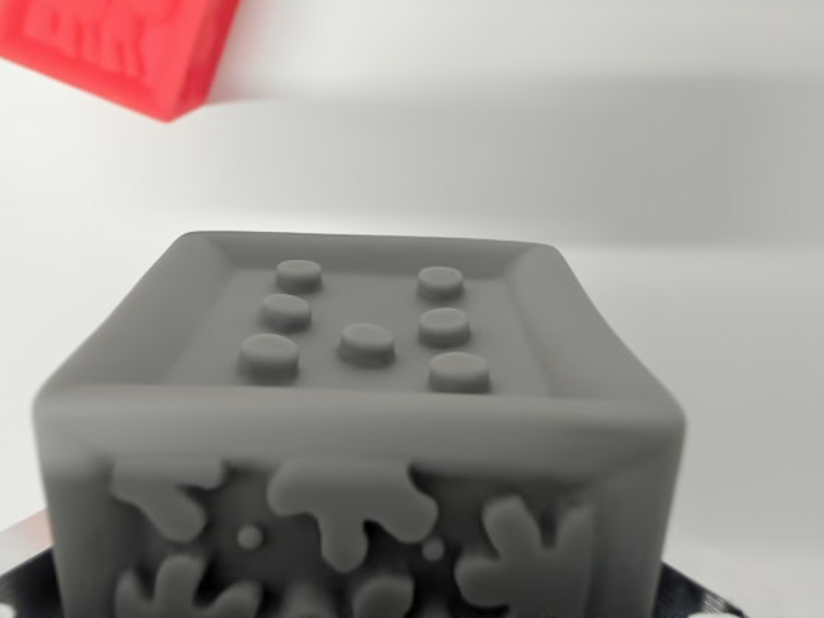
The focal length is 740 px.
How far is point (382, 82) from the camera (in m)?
0.261
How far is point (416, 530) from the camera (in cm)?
7.1
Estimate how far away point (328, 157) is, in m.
0.268
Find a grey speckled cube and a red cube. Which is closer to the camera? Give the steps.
Grey speckled cube: at (310, 426), depth ≈ 6.9 cm
Red cube: at (116, 2), depth ≈ 20.6 cm
Comparison: 6.9 < 20.6
Closer to the camera: grey speckled cube
